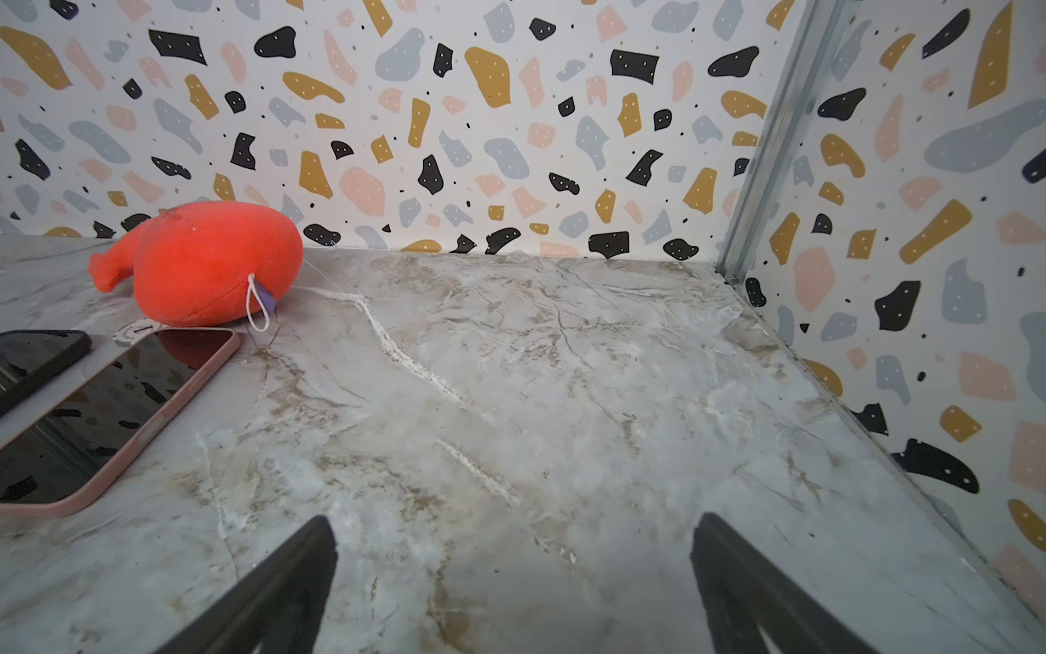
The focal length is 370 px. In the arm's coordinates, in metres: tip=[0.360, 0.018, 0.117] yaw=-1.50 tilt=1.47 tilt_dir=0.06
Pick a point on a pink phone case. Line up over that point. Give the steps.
Pink phone case: pixel (89, 494)
Going straight down, the gripper lands: below the image
Gap right in the image ≈ -0.230 m
Gap up in the image ≈ 0.073 m
Image right, in the arm's axes = (cos(yaw), sin(yaw)) = (cos(-1.50), sin(-1.50)) = (0.071, -0.997)
Image up, in the arm's axes = (-sin(yaw), cos(yaw)) = (0.997, 0.071)
Move = gap right · image right + gap up · image up = -0.230 · (0.071, -0.997) + 0.073 · (0.997, 0.071) = (0.056, 0.234) m
Goal = tip + move = (0.360, 0.018) + (0.056, 0.234) = (0.416, 0.252) m
Length of the move = √(0.056² + 0.234²) = 0.241 m
Lined up already (within 0.02 m)? 0.241 ≥ 0.02, so no
